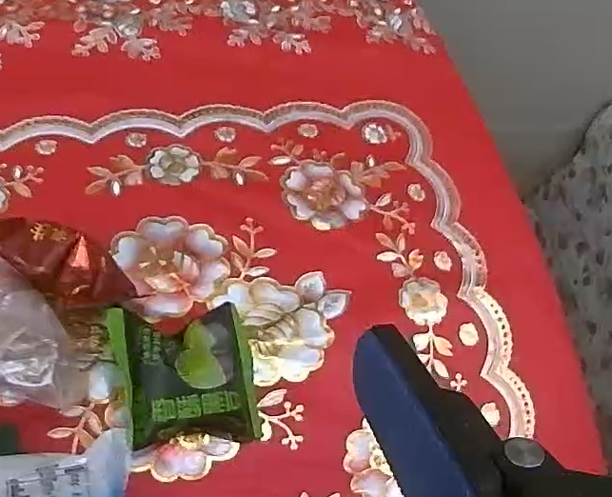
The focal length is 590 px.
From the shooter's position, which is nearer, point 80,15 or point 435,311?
point 435,311

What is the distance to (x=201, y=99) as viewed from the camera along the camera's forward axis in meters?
0.34

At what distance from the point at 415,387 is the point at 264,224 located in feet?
0.72

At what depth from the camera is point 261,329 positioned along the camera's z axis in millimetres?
280

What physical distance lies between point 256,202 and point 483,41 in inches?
23.99

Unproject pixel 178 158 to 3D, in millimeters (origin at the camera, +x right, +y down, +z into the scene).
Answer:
(-70, -50, 317)

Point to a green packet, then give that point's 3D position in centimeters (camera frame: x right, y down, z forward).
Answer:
(192, 374), at (-4.4, 5.2, 23.3)

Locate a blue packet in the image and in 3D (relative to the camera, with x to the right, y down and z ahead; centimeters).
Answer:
[17,490], at (-9.9, 9.2, 18.2)

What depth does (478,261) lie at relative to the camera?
1.091 ft

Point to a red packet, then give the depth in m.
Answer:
(55, 261), 0.233 m

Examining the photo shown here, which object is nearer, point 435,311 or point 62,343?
point 62,343

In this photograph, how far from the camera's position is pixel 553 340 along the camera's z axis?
1.047 feet

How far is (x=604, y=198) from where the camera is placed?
1.03m

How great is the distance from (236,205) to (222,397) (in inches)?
4.45

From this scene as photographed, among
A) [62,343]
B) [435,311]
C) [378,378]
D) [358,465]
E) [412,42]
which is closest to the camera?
[378,378]

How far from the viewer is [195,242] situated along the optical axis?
294 mm

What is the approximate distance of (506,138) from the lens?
101.0cm

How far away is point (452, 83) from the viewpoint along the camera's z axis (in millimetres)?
408

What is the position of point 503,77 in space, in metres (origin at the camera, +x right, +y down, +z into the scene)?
(0.322, -0.253, 0.864)

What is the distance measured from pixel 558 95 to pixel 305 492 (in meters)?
0.90
